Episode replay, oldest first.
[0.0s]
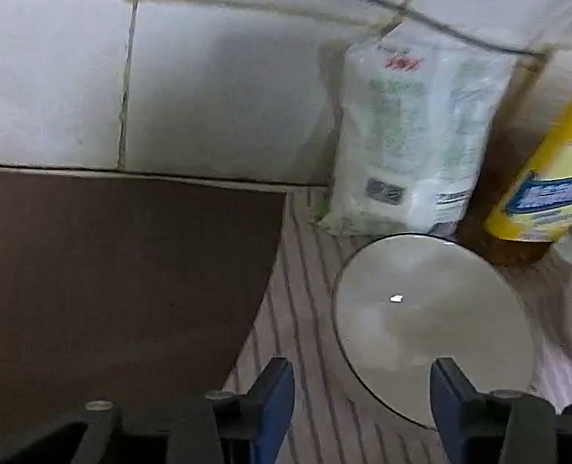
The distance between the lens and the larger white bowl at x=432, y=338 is 0.320 m.
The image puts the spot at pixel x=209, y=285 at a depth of 0.317 m.
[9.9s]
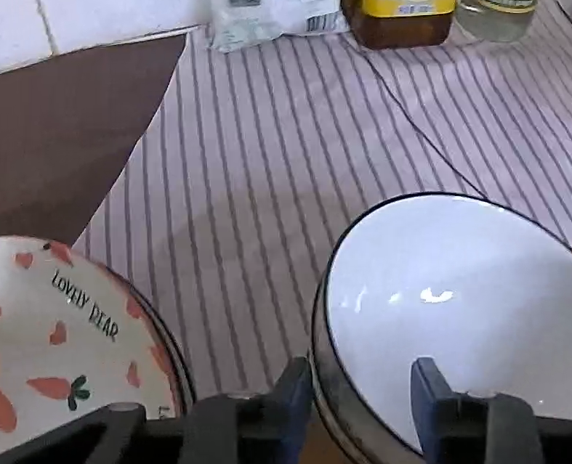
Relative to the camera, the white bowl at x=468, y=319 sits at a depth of 0.187 m.
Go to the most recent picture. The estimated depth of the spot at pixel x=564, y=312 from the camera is 0.177 m.
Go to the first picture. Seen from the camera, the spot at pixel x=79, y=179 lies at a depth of 0.342 m.
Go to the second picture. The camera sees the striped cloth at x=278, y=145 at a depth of 0.340 m.
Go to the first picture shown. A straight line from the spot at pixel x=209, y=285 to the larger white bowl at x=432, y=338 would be 0.138 m long.
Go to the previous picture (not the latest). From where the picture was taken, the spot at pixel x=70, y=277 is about 0.296 m away.
